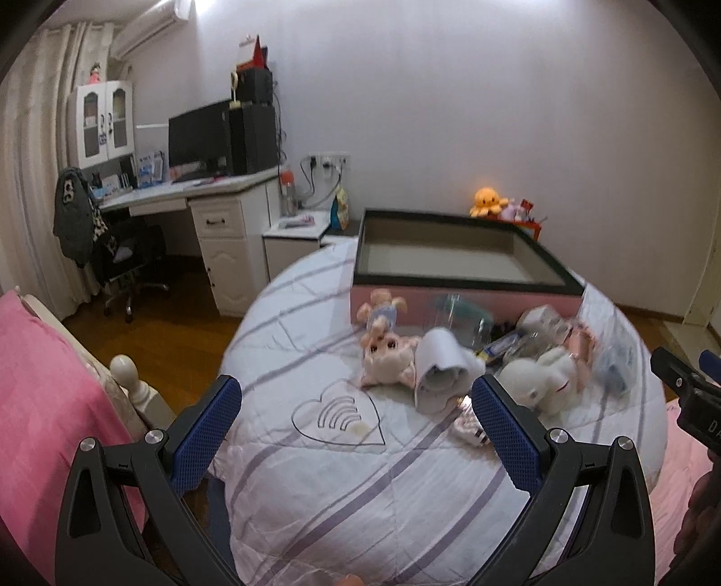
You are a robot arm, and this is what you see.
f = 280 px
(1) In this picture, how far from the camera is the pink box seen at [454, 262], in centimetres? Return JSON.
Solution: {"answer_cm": 41}
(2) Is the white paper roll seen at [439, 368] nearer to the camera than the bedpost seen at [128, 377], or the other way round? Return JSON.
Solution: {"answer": "white paper roll"}
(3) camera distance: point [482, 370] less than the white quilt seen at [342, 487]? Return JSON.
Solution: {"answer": false}
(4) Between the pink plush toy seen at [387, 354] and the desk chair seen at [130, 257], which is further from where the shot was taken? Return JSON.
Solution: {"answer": "desk chair"}
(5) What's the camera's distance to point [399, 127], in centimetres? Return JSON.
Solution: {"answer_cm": 125}
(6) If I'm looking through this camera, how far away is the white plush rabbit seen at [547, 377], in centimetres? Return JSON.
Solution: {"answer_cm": 17}
